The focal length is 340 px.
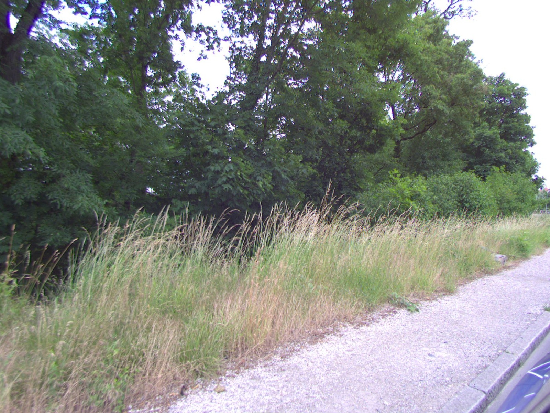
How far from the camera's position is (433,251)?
618 cm

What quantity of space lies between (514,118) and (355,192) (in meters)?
18.7

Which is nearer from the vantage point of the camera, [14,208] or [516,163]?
[14,208]

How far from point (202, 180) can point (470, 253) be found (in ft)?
20.1

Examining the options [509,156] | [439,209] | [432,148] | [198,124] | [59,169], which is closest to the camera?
[59,169]

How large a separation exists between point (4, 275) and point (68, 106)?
400 centimetres

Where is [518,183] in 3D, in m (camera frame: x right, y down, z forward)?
(12.77, -1.16, 18.33)

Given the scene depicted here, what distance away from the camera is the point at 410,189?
9.40 meters

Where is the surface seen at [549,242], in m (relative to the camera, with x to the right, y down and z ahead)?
(10.67, 1.33, 13.64)

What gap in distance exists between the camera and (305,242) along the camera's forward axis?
19.1ft

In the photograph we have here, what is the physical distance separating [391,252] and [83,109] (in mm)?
6513

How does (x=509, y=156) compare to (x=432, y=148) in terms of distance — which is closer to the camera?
(x=432, y=148)

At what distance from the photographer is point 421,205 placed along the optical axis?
974 centimetres

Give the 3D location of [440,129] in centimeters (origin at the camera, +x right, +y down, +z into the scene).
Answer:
(1047, -469, 2189)

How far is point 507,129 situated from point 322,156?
19.5 meters

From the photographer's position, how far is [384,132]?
1190cm

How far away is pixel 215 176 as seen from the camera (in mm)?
7844

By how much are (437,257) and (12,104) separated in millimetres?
7267

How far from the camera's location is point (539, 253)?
36.5 feet

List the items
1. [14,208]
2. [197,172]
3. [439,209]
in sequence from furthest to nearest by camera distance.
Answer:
1. [439,209]
2. [197,172]
3. [14,208]

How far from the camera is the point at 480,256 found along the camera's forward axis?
7445 mm

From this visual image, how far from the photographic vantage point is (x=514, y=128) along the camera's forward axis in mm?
23629
